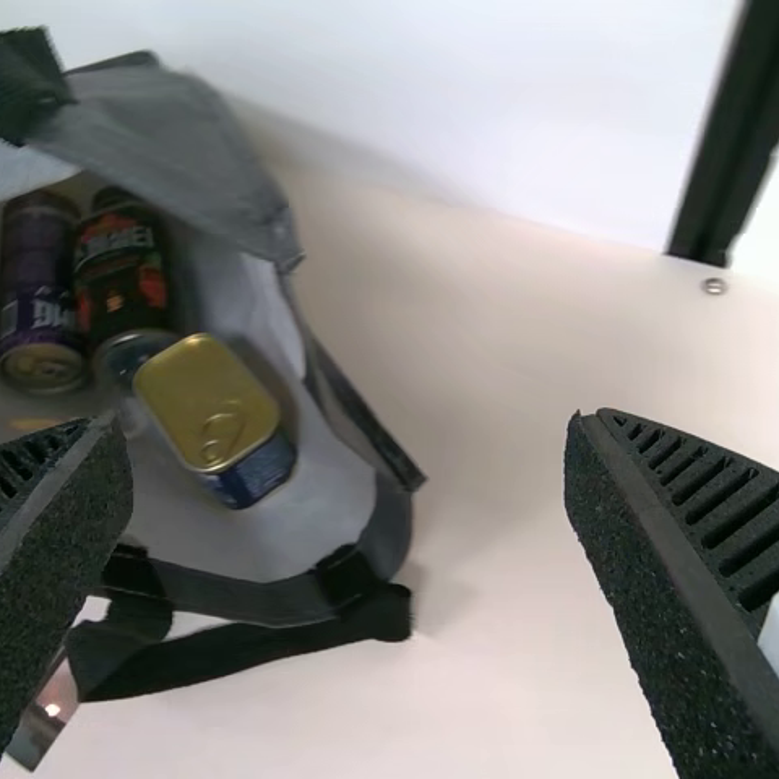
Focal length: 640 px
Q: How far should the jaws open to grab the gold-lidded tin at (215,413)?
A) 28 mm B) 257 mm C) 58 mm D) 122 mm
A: C)
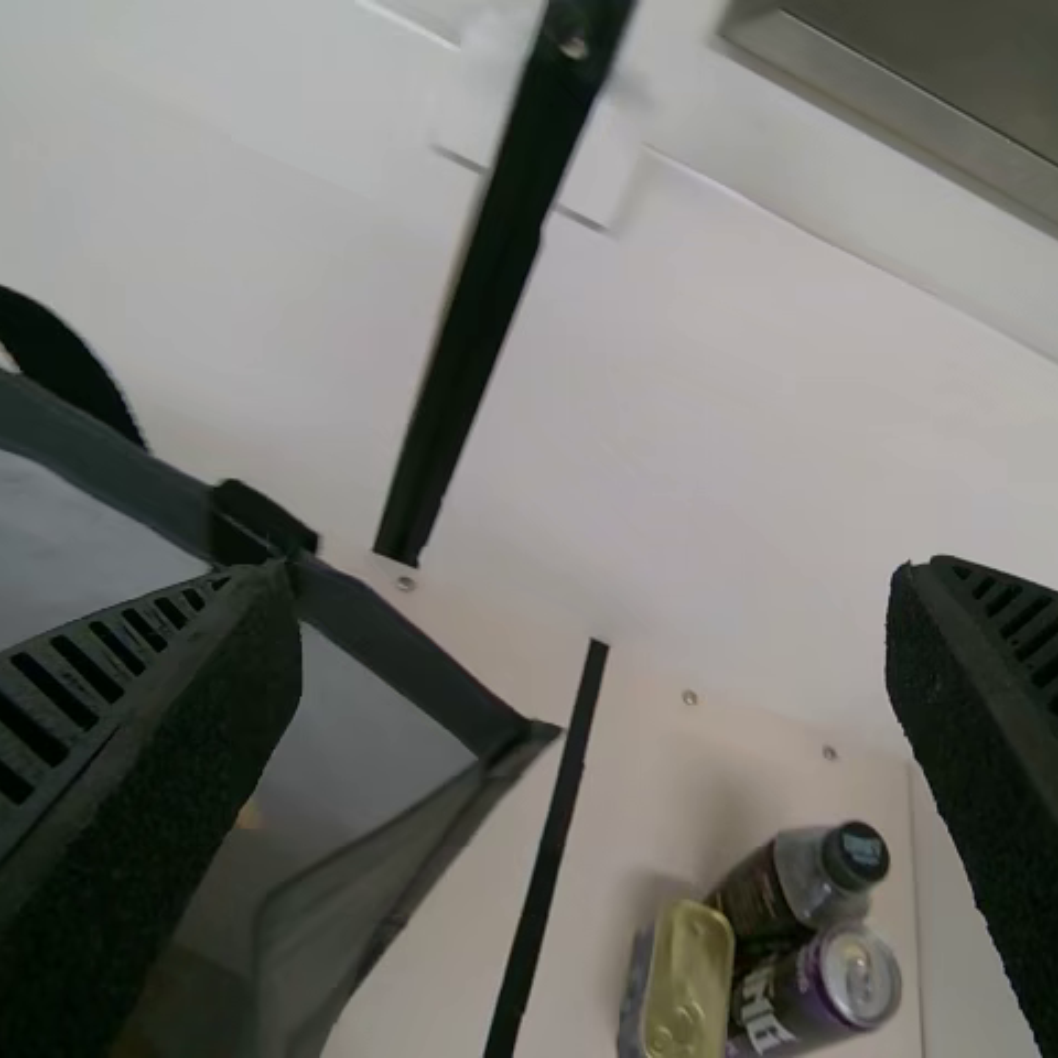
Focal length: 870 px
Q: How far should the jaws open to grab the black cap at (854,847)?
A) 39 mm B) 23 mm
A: A)
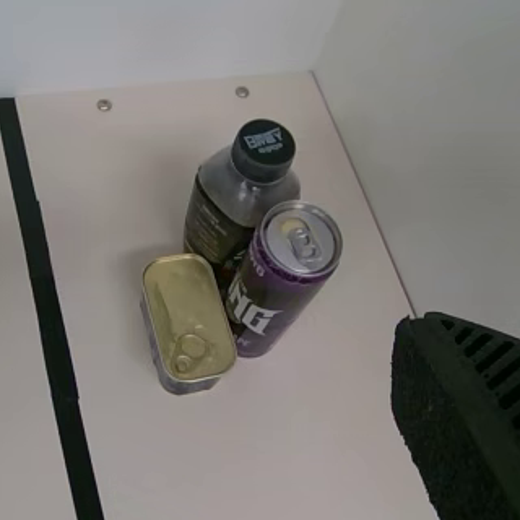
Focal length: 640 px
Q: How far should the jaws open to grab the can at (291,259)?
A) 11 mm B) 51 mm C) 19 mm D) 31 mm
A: B)
